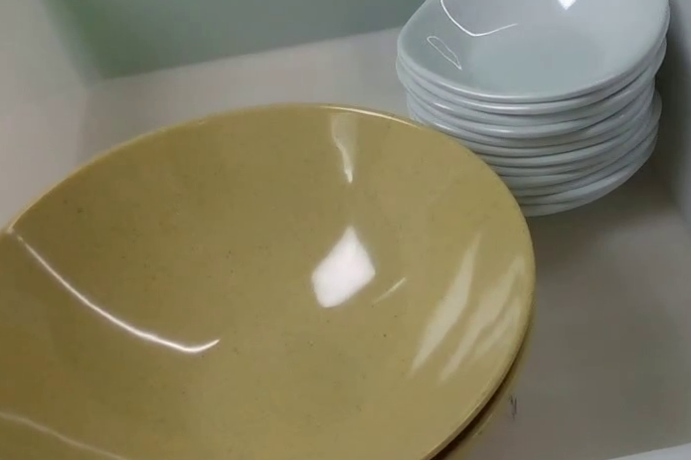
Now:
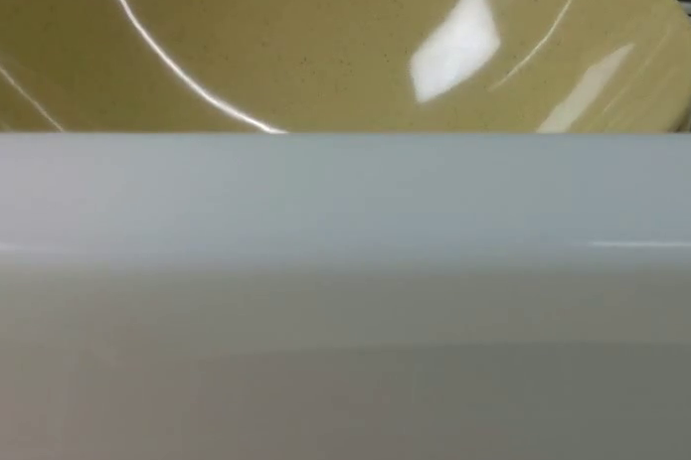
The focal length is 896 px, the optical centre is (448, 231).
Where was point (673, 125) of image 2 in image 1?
[521, 342]
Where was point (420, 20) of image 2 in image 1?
[316, 209]
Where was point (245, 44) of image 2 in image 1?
[174, 263]
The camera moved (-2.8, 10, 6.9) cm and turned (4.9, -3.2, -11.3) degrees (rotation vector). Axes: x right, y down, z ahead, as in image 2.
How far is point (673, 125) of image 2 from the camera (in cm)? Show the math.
Match in image 1: (521, 342)
Lens distortion: small
Corrected for the turn = (521, 342) rotated by (-4.9, 3.2, 11.3) degrees = (541, 439)
Shift in y = 439 - 125 = 314 px
Pixels from centre = 439 - 231 = 208 px
Depth = (focal length × move down - pixels from centre × move ahead) / shift = (896 × 10 - 208 × 6.9) / 314 = (8960 - 1435.2) / 314 = 7524.8 / 314 = 24.0 cm
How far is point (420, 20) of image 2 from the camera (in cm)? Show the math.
Match in image 1: (316, 209)
Lens distortion: small
Corrected for the turn = (316, 209) rotated by (-4.9, 3.2, 11.3) degrees = (366, 265)
Shift in y = 265 - 20 = 245 px
Pixels from centre = 265 - 231 = 34 px
Depth = (focal length × move down - pixels from centre × move ahead) / shift = (896 × 10 - 34 × 6.9) / 245 = (8960 - 234.6) / 245 = 8725.4 / 245 = 35.6 cm
